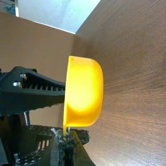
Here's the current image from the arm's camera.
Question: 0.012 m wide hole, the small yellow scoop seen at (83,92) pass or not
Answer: Nope

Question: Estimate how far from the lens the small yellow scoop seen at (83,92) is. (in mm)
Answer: 91

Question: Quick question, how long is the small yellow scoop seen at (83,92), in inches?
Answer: 1.7

